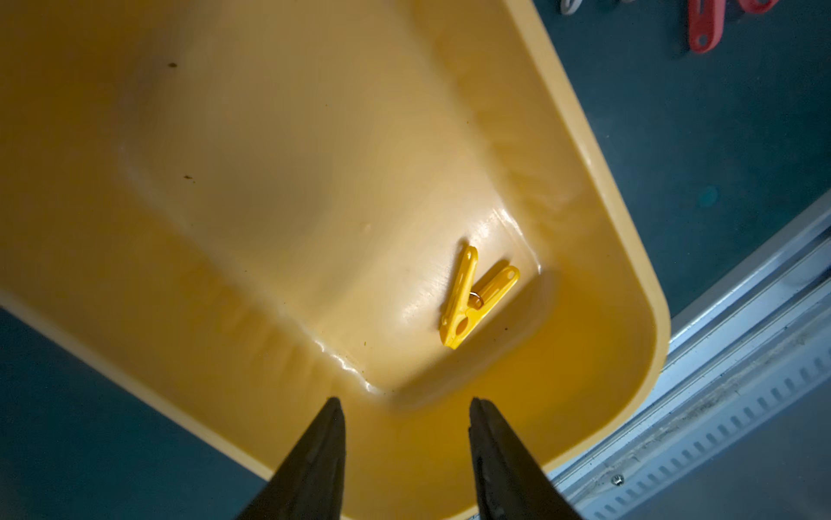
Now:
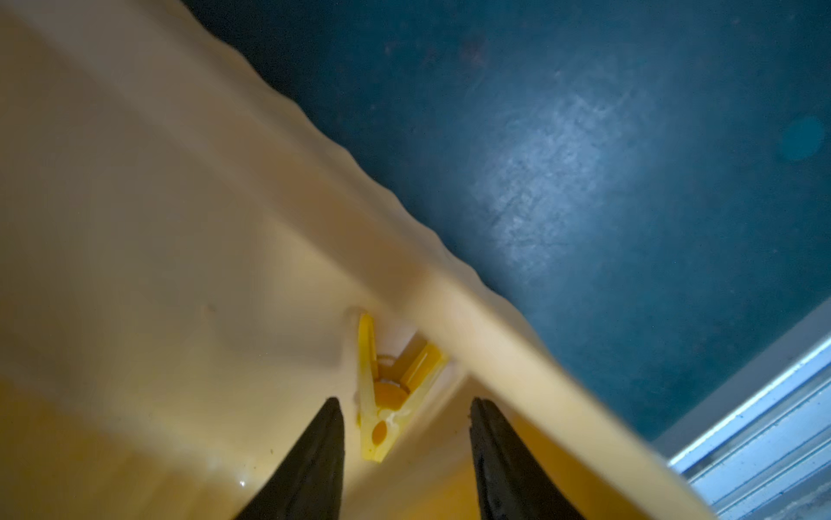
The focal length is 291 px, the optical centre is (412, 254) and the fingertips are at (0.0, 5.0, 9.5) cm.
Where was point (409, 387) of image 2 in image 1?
[482, 298]
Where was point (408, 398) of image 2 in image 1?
[484, 304]
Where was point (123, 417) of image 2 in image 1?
[267, 301]
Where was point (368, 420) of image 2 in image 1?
[453, 319]
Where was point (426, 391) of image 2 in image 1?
[498, 298]
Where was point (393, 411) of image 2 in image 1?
[476, 310]
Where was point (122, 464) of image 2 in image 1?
[268, 336]
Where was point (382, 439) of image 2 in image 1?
[463, 330]
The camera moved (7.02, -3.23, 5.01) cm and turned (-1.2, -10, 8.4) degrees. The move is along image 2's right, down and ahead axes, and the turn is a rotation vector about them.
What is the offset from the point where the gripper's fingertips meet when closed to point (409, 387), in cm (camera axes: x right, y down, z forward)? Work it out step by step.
In image 1: (482, 298)
Lens distortion: small
With the camera's turn undone = (482, 298) rotated by (1.2, 10, -8.4) degrees = (544, 279)
Parallax in x = 544 - 409 = 135 px
Pixels from centre = 544 - 412 = 132 px
Depth = (focal length * move right - pixels from centre * move ahead) / parallax = (291 * 7.02 - 132 * 5.01) / 135 = (2042.82 - 661.32) / 135 = 1381.5 / 135 = 10.2 cm
Right of the camera ≈ -0.1 cm
Down from the camera ≈ 4.4 cm
From the fingertips = (right, down, depth) - fingertips = (-0.1, 4.4, 10.2) - (0.0, 5.0, 9.5) = (-0.1, -0.6, 0.7) cm
If I closed now, would that point be between the fingertips? maybe
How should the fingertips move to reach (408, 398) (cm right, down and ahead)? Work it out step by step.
In image 1: (484, 304)
Lens distortion: small
With the camera's turn undone = (484, 304) rotated by (1.2, 10, -8.4) degrees = (547, 285)
Parallax in x = 547 - 408 = 139 px
Pixels from centre = 547 - 412 = 135 px
Depth = (focal length * move right - pixels from centre * move ahead) / parallax = (291 * 7.02 - 135 * 5.01) / 139 = (2042.82 - 676.35) / 139 = 1366.47 / 139 = 9.8 cm
Right of the camera ≈ -0.1 cm
Down from the camera ≈ 4.5 cm
From the fingertips = (right, down, depth) - fingertips = (-0.1, 4.5, 9.8) - (0.0, 5.0, 9.5) = (-0.1, -0.5, 0.3) cm
If I closed now, would that point be between the fingertips? yes
